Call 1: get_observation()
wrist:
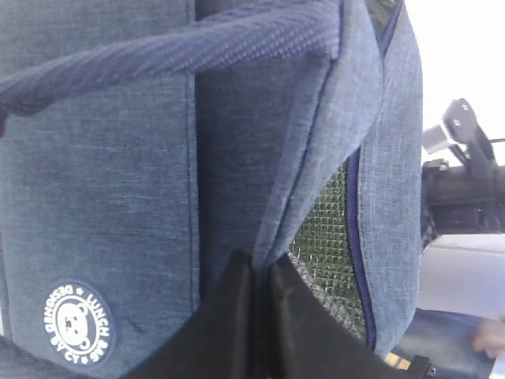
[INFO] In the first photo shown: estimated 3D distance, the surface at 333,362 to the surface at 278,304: 25 millimetres
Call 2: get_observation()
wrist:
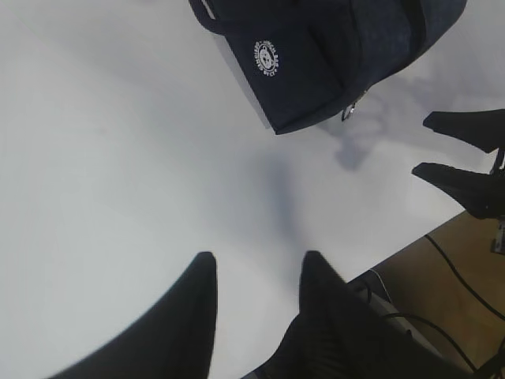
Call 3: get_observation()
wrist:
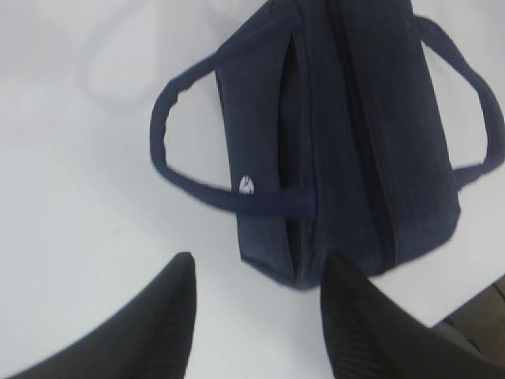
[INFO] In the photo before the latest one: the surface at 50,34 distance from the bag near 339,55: 313 millimetres
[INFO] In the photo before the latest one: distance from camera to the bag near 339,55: 292 millimetres
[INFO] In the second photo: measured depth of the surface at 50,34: 417 millimetres
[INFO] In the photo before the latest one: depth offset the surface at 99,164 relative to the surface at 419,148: -72 millimetres
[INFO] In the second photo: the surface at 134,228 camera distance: 417 millimetres
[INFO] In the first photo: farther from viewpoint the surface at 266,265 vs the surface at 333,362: The surface at 266,265
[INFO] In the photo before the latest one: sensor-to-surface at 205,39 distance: 447 millimetres
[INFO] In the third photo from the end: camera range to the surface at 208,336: 74 millimetres
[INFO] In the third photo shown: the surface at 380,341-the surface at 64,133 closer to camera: The surface at 380,341
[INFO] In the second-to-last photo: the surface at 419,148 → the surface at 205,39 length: 293 millimetres
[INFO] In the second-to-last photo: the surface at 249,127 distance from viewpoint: 449 millimetres
